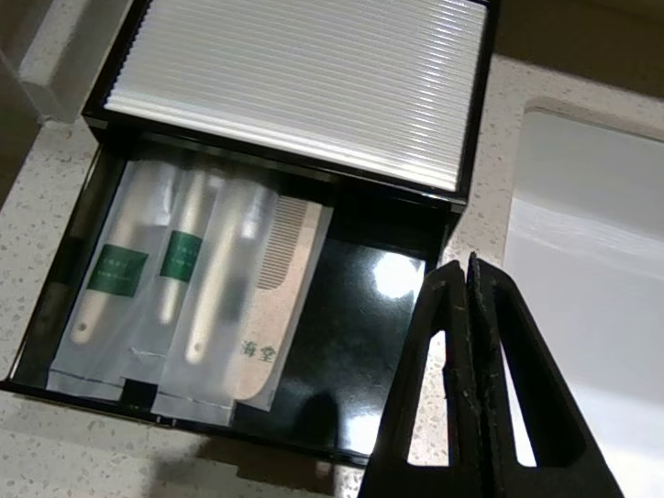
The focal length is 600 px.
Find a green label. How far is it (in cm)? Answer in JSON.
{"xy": [116, 273], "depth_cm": 34.0}
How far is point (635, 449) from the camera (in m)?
0.532
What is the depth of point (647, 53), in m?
0.485
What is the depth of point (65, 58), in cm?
36.1
